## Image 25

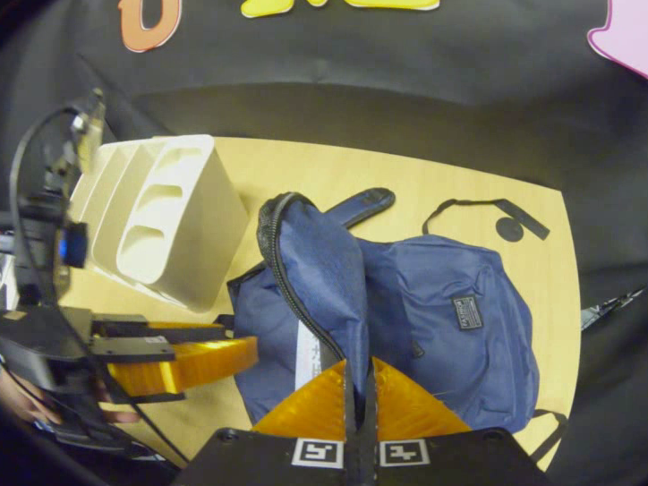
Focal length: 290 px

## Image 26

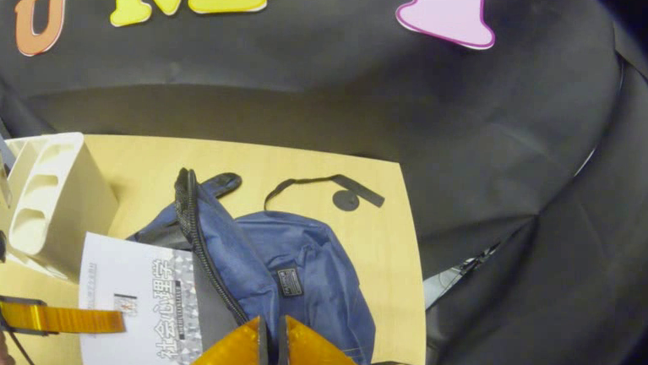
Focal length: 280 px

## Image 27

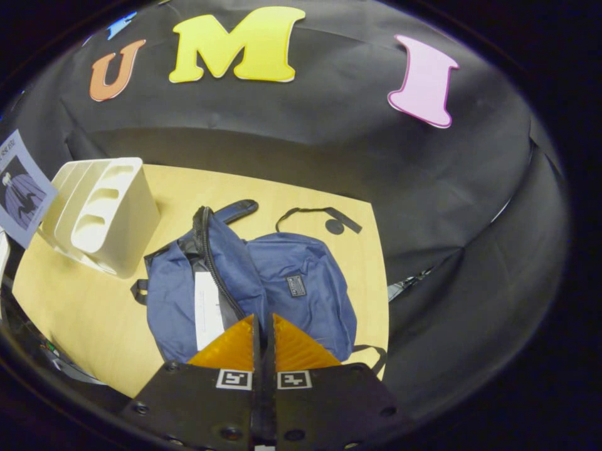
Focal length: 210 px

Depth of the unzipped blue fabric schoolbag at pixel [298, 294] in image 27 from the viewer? 14.1 inches.
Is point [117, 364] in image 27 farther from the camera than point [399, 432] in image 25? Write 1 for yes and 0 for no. 1
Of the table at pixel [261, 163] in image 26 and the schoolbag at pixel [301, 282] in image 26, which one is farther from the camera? The table.
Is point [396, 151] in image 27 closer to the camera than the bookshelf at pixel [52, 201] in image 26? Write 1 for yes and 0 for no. 0
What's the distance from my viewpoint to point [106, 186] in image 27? 11.5 inches.
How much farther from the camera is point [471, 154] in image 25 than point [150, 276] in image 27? 7.3 inches.
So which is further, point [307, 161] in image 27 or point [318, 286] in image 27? Point [307, 161] in image 27.
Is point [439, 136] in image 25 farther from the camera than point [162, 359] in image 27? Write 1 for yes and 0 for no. 1
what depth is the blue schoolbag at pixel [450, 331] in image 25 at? 12.8 inches.
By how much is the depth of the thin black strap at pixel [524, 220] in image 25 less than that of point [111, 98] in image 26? 2.8 inches.
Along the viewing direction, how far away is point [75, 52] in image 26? 16.0 inches.
